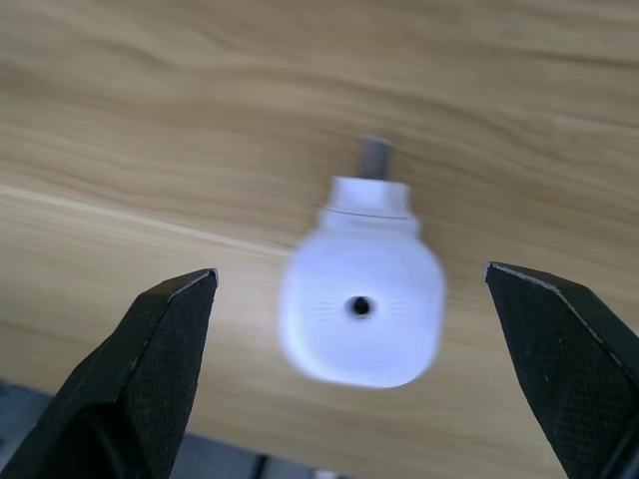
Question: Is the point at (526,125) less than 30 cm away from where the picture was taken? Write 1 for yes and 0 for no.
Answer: 1

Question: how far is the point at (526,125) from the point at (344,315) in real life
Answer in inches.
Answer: 4.1 in

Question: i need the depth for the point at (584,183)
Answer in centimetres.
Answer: 15.0 cm

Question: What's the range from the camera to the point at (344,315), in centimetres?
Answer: 11.9 cm

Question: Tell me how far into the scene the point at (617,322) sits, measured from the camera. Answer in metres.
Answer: 0.068 m

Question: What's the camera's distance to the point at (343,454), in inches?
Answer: 6.9 in

